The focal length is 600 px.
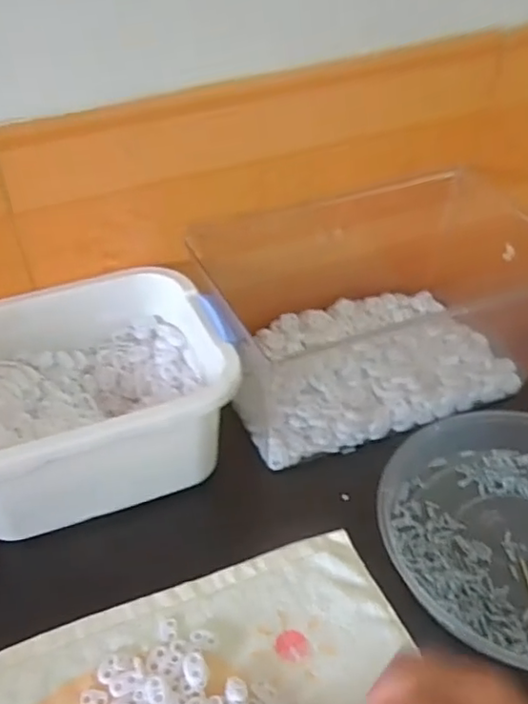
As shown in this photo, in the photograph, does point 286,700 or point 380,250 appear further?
point 380,250

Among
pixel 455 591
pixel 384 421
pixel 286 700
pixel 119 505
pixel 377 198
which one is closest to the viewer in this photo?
pixel 286 700

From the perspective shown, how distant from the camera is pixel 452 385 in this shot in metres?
0.586

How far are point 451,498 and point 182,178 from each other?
359 mm

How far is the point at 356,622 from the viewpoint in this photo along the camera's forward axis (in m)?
0.422

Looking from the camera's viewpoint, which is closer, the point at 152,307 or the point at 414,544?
the point at 414,544

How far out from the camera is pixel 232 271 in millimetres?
633

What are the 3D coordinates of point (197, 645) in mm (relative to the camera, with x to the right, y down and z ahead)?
(-47, 210, 399)

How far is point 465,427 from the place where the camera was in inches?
22.15

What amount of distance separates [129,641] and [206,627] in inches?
2.30

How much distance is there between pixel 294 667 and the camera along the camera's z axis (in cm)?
39.5

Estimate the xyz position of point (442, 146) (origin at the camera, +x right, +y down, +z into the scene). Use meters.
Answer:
(0.170, -0.191, 0.659)

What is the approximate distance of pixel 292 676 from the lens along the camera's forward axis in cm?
38.8

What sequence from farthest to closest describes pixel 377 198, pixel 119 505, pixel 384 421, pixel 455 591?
1. pixel 377 198
2. pixel 384 421
3. pixel 119 505
4. pixel 455 591

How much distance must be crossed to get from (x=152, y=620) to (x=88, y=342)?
0.277 m

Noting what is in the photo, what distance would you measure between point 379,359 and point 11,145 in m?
0.378

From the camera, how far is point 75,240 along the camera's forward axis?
0.543m

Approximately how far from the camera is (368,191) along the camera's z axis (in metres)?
0.640

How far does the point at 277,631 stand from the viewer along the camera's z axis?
0.416 m

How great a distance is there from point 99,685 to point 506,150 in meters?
0.708

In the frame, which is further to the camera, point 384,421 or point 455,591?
point 384,421

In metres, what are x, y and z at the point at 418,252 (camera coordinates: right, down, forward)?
(0.169, -0.102, 0.726)

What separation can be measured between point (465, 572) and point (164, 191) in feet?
1.329
